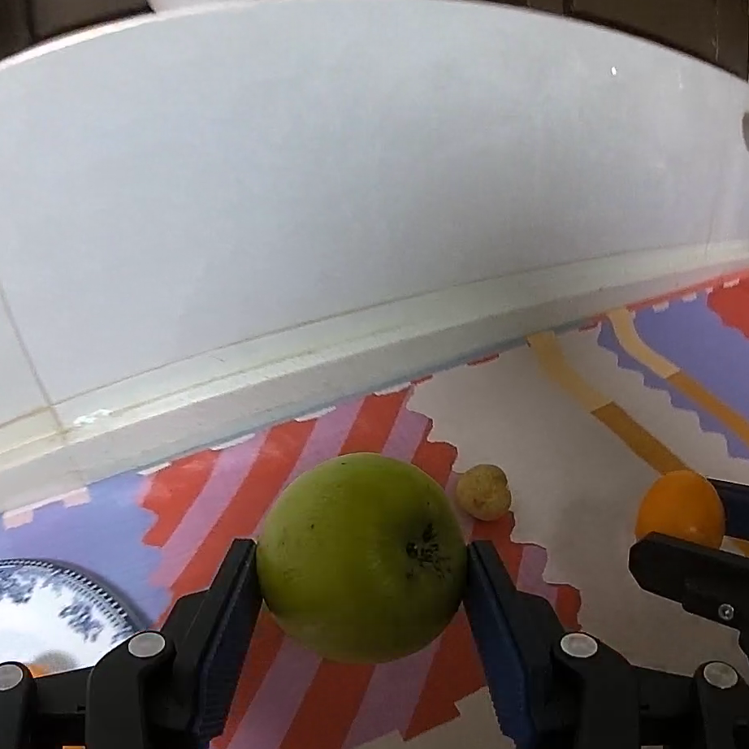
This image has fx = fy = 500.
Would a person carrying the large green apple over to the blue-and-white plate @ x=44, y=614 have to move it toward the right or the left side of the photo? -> Left.
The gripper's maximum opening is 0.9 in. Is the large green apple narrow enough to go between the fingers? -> No.
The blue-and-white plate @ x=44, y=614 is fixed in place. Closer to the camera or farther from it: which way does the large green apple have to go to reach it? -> Farther.
